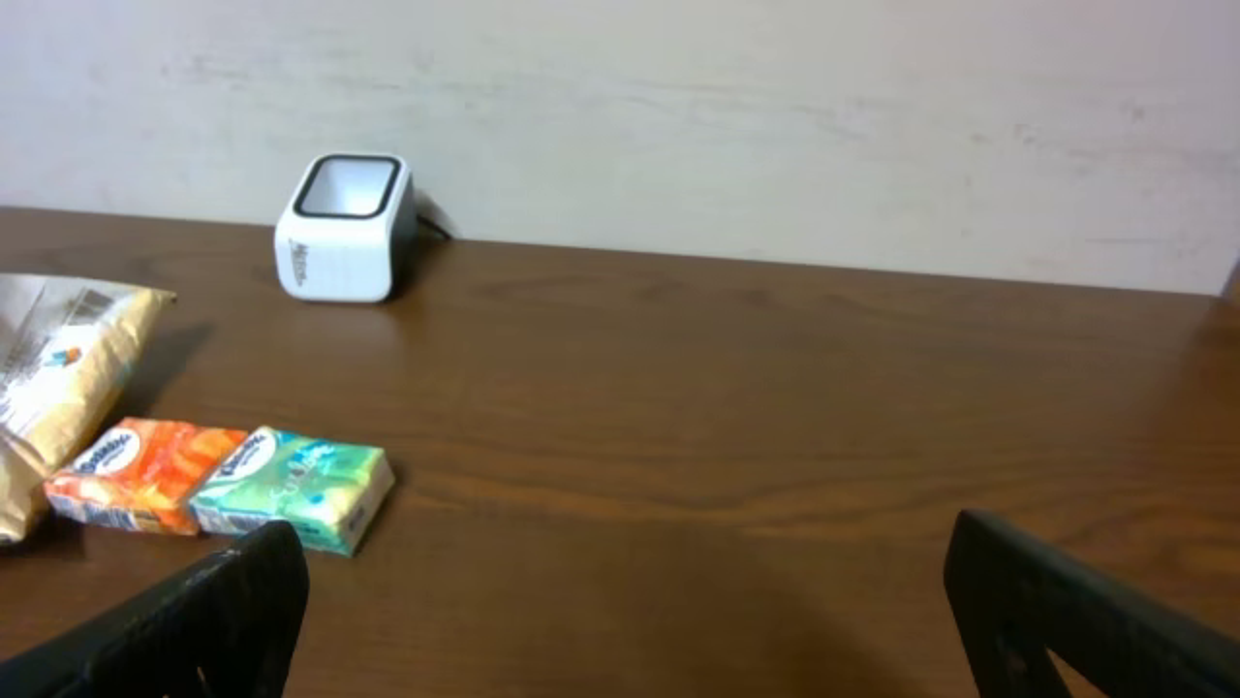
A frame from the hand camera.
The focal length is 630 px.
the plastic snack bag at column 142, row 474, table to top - 32 mm
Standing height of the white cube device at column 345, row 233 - 87 mm
